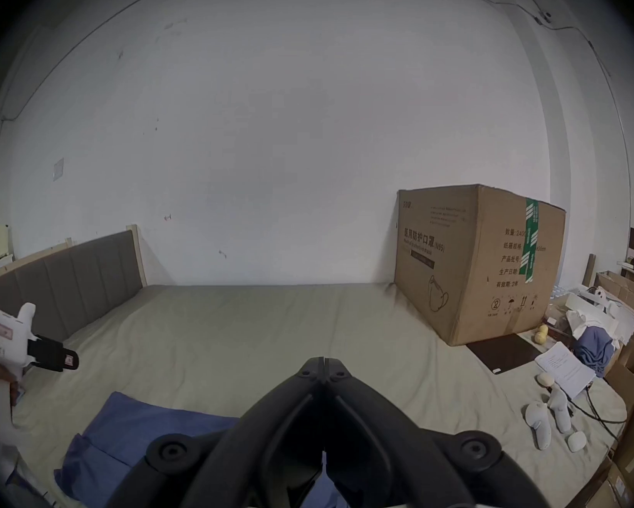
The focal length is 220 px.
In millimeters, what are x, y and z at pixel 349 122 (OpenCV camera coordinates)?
(160, -667, 978)

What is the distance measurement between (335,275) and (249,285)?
1.506 feet

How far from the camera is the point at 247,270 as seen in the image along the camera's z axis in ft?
3.732

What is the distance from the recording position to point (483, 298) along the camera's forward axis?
0.532 metres

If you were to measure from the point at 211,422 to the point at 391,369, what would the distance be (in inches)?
17.76

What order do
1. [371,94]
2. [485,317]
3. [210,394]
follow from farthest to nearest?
[371,94], [485,317], [210,394]

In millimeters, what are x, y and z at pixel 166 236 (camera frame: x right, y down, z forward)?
(-873, -113, 1081)

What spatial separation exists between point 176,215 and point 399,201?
120.7 centimetres

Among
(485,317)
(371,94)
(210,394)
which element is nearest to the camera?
(210,394)

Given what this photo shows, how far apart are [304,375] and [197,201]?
1.199 meters

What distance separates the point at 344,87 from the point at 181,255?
1269 millimetres

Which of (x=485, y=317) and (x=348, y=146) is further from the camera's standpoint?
(x=348, y=146)

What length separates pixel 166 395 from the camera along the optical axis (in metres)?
0.372

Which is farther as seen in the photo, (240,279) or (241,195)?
(240,279)

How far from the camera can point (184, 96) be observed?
902mm

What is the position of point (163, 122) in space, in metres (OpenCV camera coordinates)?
(-0.890, -0.782, 0.928)

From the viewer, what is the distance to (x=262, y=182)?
40.98 inches

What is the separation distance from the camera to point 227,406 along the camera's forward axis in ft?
1.240

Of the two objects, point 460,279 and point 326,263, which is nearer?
point 460,279

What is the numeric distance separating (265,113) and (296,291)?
91.7cm

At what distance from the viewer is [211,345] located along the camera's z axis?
0.594 metres

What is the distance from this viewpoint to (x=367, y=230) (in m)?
1.108

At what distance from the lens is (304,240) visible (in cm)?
111.1
